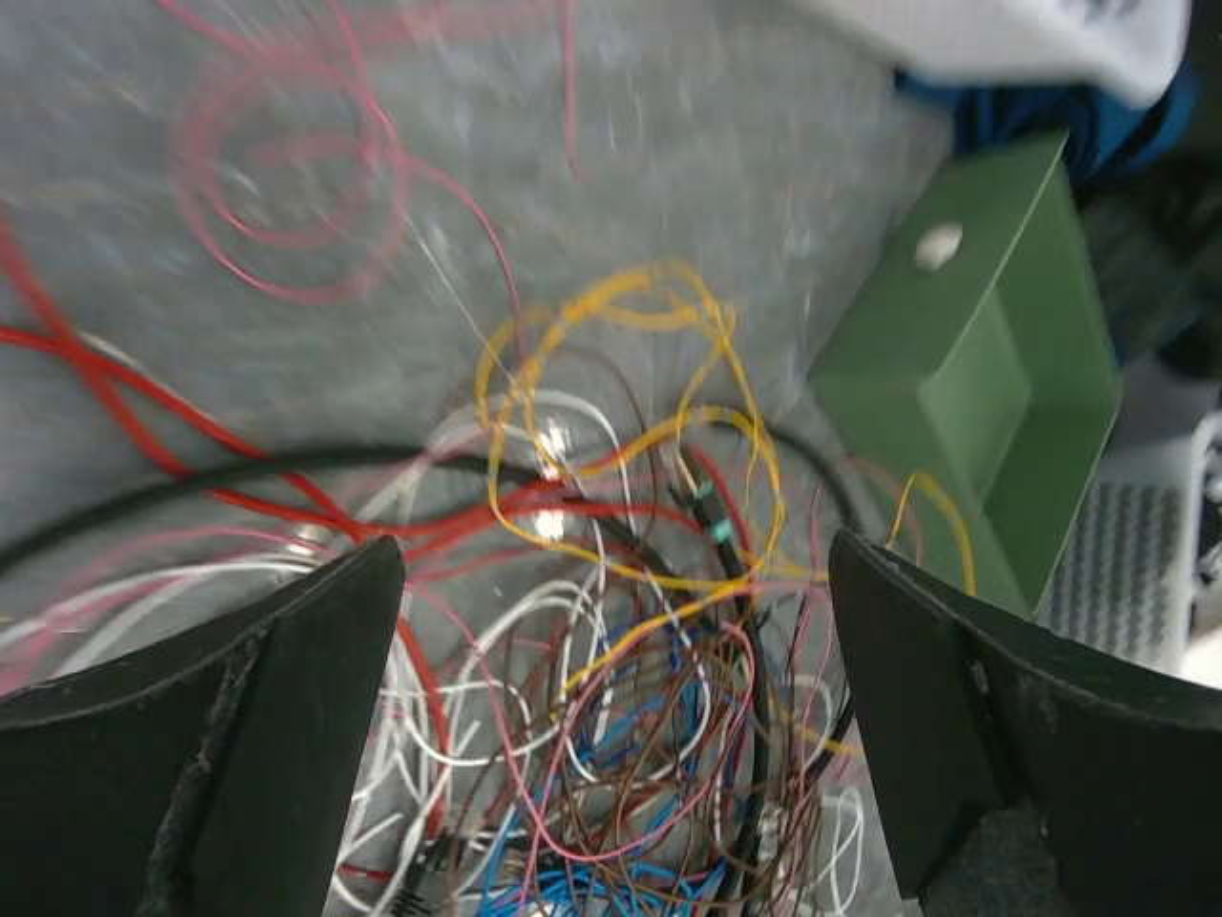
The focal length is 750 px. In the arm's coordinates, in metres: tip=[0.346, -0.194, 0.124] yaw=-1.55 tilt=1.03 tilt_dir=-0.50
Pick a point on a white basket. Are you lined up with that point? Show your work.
White basket: pixel (1121, 46)
Where the gripper would land if lowered vertically: (393, 512)
Gap right in the picture ≈ 0.261 m
Gap up in the picture ≈ 0.182 m
Picture right, in the arm's axes = (cos(yaw), sin(yaw)) = (cos(-1.55), sin(-1.55)) = (0.021, -1.000)
Picture up, in the arm's axes = (-sin(yaw), cos(yaw)) = (1.000, 0.021)
Move = gap right * picture right + gap up * picture up = 0.261 * (0.021, -1.000) + 0.182 * (1.000, 0.021) = (0.187, -0.257) m
Goal = tip + move = (0.346, -0.194) + (0.187, -0.257) = (0.533, -0.451) m
Length of the move = sqrt(0.187^2 + (-0.257)^2) = 0.318 m
Lined up (within 0.02 m)? 0.318 >= 0.02, so no
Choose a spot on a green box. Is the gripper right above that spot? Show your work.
Green box: pixel (969, 373)
Where the gripper would land if lowered vertically: (393, 512)
Gap right in the picture ≈ 0.374 m
Gap up in the picture ≈ 0.062 m
Picture right, in the arm's axes = (cos(yaw), sin(yaw)) = (cos(-1.55), sin(-1.55)) = (0.021, -1.000)
Picture up, in the arm's axes = (-sin(yaw), cos(yaw)) = (1.000, 0.021)
Move = gap right * picture right + gap up * picture up = 0.374 * (0.021, -1.000) + 0.062 * (1.000, 0.021) = (0.070, -0.373) m
Goal = tip + move = (0.346, -0.194) + (0.070, -0.373) = (0.416, -0.567) m
Length of the move = sqrt(0.070^2 + (-0.373)^2) = 0.380 m
Lined up (within 0.02 m)? 0.380 >= 0.02, so no
